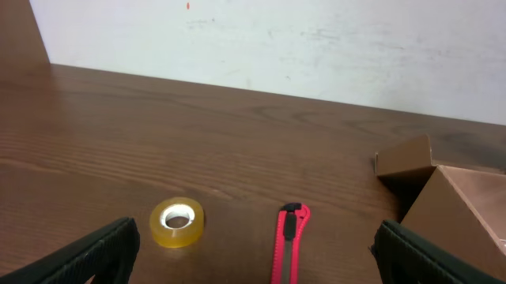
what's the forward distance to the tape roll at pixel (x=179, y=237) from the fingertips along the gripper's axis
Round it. 0.12 metres.
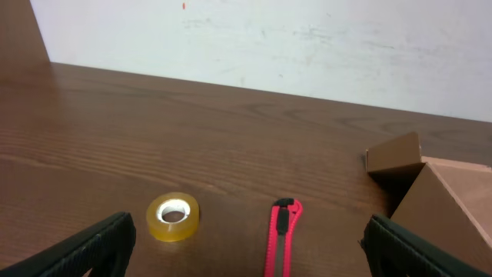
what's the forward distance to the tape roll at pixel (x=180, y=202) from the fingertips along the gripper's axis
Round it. 0.16 metres.
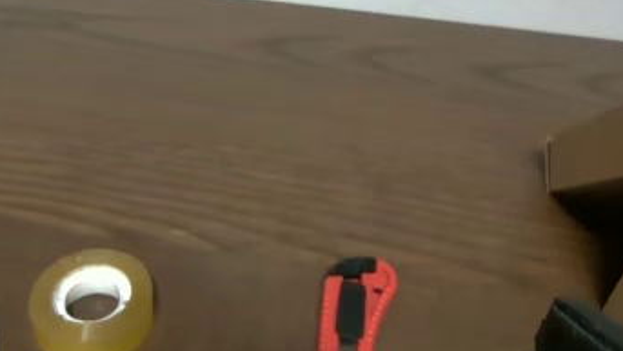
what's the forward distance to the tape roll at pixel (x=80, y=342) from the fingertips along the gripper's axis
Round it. 0.12 metres.
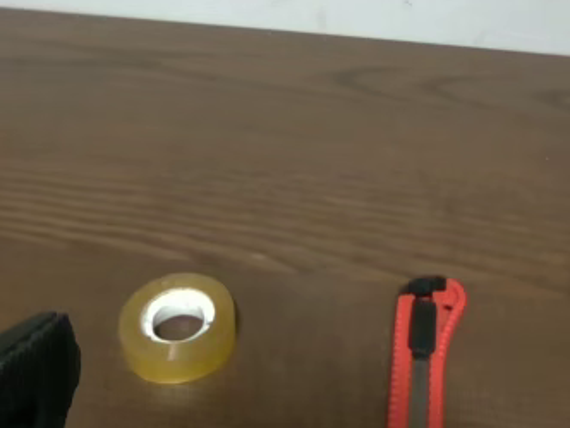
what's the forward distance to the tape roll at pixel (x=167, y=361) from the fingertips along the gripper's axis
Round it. 0.12 metres.
